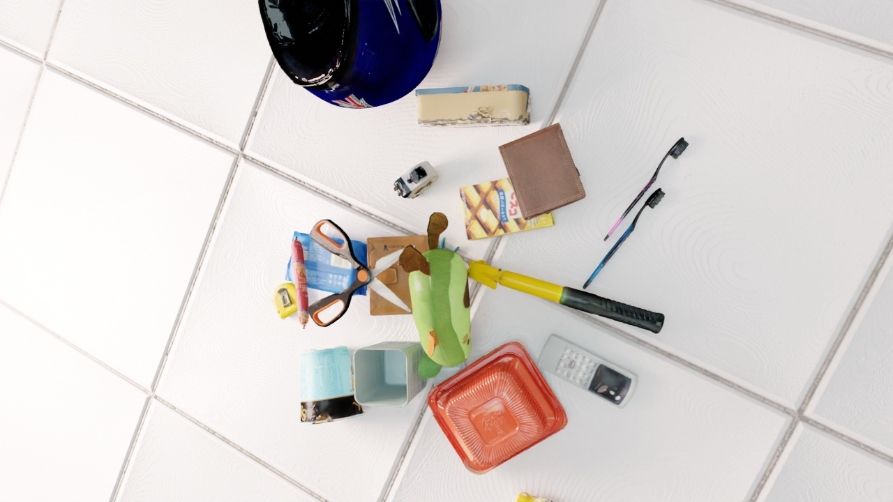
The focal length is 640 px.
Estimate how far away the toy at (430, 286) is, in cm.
95.4
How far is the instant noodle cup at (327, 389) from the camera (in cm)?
107.4
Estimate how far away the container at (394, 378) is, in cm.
103.0
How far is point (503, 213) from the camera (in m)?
0.992
